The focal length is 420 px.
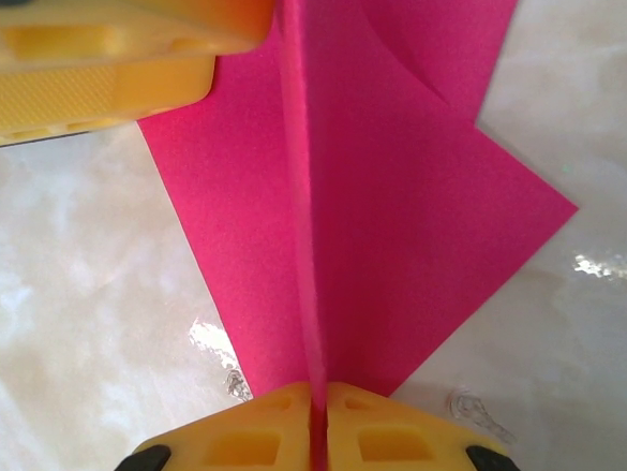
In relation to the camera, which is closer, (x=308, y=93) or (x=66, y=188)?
(x=308, y=93)

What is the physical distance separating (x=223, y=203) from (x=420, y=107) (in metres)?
0.049

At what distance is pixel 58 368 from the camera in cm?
12.4

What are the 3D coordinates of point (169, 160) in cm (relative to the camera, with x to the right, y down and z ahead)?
(-3.5, -1.8, 10.4)

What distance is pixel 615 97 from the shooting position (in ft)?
0.233

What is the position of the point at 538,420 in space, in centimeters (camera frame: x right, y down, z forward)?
(4.3, 3.5, 7.8)

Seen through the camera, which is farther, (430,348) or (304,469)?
(430,348)

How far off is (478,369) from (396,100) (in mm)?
55

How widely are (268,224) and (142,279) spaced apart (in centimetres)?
4.0

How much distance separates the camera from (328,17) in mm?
87

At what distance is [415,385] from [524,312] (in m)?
0.026

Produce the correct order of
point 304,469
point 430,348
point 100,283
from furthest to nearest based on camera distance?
point 100,283, point 430,348, point 304,469

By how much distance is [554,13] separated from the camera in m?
0.074

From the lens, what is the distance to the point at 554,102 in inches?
2.93

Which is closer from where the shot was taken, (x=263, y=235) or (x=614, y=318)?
(x=614, y=318)

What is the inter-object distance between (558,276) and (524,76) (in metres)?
0.037

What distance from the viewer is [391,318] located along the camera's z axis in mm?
87

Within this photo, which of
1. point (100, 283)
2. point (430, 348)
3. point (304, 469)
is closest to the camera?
point (304, 469)

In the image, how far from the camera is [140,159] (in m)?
0.108

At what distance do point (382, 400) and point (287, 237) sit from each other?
3.9cm

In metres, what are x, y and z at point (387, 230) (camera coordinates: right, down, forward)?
(0.015, -0.001, 0.086)

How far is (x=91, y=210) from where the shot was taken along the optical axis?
0.115 meters

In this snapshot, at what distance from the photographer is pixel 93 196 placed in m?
0.115
